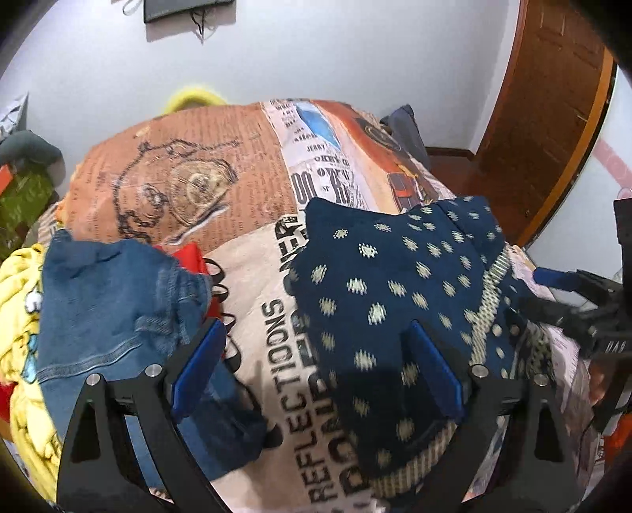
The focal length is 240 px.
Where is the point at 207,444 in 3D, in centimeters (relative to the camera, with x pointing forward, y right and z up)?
(10.8, -7.0, -12.1)

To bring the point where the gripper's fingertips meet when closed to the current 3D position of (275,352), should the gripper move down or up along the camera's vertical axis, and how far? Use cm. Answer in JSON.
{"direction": "down", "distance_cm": 5.2}

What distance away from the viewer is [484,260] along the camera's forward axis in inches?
6.98

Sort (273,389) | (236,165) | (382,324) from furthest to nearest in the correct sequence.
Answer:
(236,165) > (273,389) > (382,324)

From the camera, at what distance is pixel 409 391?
108mm

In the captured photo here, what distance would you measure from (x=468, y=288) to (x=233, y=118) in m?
0.519

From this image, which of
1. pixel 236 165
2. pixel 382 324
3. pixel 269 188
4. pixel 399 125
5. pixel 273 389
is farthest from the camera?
pixel 399 125

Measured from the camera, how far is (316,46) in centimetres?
85.0

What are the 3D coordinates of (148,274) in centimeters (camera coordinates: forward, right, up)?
(17.1, -14.3, -1.7)

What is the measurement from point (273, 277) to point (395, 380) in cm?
17.8

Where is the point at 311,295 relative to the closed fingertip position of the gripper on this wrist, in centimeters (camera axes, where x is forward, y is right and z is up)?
(2.7, -0.3, 0.8)

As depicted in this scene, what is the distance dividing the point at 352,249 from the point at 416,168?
42.8 centimetres

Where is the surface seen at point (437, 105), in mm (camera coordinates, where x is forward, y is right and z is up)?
(1292, 833, 1031)

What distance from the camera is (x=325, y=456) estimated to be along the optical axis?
14.7 centimetres

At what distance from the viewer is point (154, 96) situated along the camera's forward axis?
0.763 meters

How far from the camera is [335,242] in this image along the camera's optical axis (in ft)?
0.536

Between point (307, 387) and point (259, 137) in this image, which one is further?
point (259, 137)

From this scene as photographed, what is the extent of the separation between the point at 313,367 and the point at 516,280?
0.206 metres

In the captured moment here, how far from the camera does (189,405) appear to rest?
6.4cm

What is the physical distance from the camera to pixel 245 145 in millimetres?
410

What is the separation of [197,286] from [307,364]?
0.129 m

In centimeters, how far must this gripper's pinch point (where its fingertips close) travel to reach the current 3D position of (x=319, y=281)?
3.0

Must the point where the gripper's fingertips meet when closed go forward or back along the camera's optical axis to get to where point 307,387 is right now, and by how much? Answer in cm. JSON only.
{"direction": "forward", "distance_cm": 5.0}

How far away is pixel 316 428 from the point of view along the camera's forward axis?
16.2 centimetres

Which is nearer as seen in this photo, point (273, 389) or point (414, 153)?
point (273, 389)

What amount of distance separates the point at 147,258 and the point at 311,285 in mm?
153

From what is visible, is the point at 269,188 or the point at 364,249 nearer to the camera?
the point at 364,249
